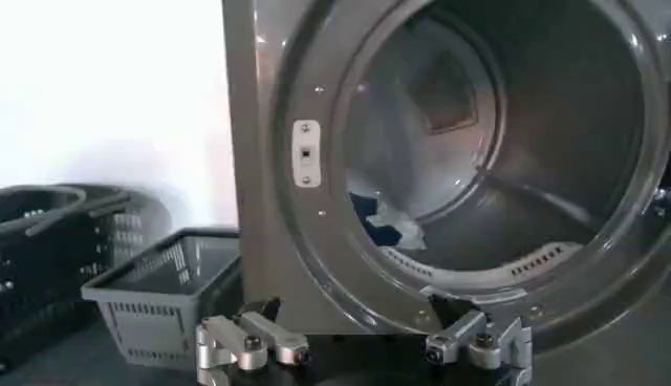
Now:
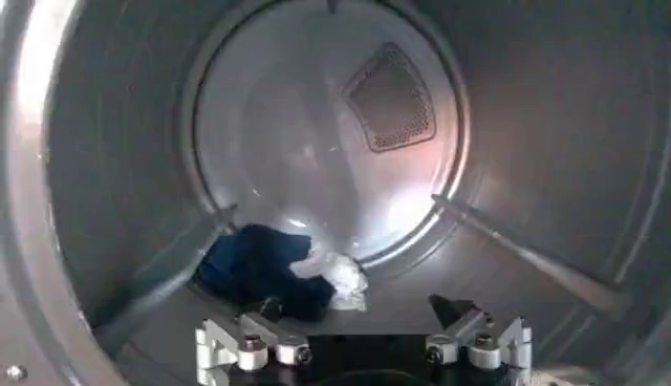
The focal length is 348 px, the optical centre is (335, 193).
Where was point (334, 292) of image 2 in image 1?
[401, 236]
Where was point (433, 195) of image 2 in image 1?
[476, 167]
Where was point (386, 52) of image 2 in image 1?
[442, 59]
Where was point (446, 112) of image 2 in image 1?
[486, 104]
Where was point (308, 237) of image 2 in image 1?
[375, 199]
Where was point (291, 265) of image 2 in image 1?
[367, 217]
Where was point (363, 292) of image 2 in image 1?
[422, 238]
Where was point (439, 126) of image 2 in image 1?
[481, 114]
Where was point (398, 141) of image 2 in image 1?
[448, 125]
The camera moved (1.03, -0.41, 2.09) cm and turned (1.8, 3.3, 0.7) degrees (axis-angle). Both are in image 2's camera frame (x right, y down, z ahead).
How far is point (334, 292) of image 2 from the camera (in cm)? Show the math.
Match in image 1: (401, 236)
Lens distortion: small
Without the rotation = (401, 236) rotated by (-1.8, -3.3, -0.7) degrees = (381, 246)
Parallax in x = 381 − 334 = 47 px
Pixels from centre = 381 − 335 = 46 px
Depth = (focal length × move right − pixels from centre × move ahead) / parallax = (348 × 1.03 − 46 × 2.09) / 47 = (358.44 − 96.14) / 47 = 262.3 / 47 = 5.6 cm
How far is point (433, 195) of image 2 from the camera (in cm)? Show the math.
Match in image 1: (476, 167)
Lens distortion: small
Without the rotation = (476, 167) rotated by (-1.8, -3.3, -0.7) degrees = (453, 177)
Parallax in x = 453 − 433 = 20 px
Pixels from centre = 453 − 335 = 118 px
Depth = (focal length × move right − pixels from centre × move ahead) / parallax = (348 × 1.03 − 118 × 2.09) / 20 = (358.44 − 246.62) / 20 = 111.82 / 20 = 5.6 cm
